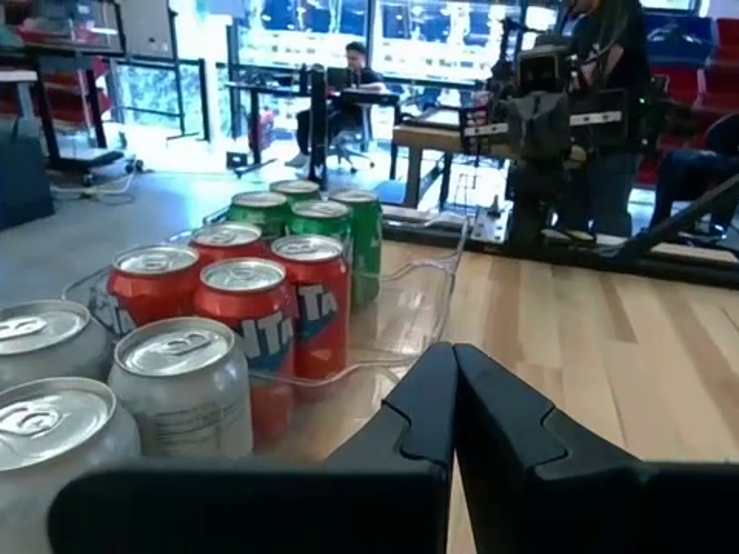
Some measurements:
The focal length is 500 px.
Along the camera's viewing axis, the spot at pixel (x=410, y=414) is 7 cm out.
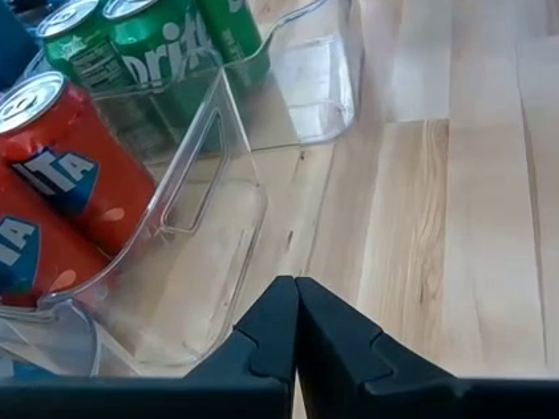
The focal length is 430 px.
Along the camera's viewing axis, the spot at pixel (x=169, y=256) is 31 cm out.
